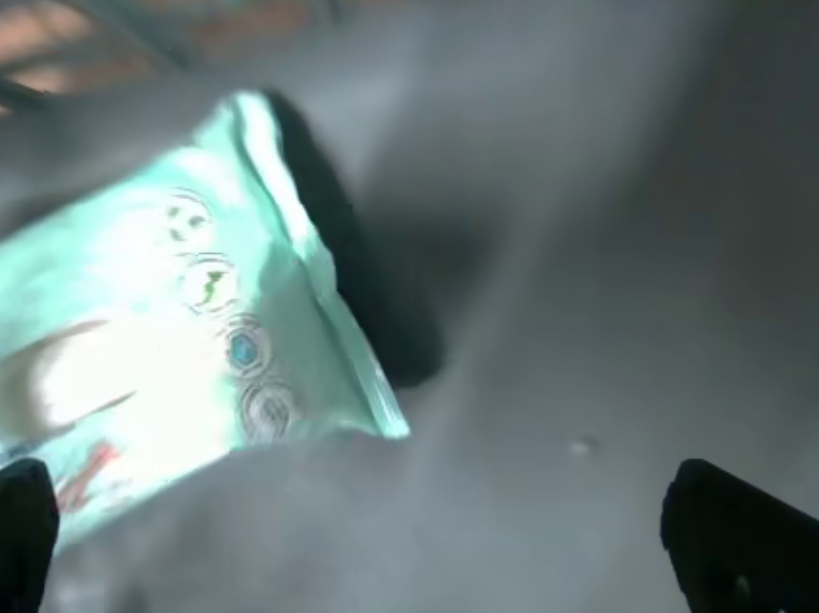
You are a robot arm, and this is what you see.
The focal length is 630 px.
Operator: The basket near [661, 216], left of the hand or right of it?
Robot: Right
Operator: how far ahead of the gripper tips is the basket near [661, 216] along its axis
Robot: ~7.0 cm
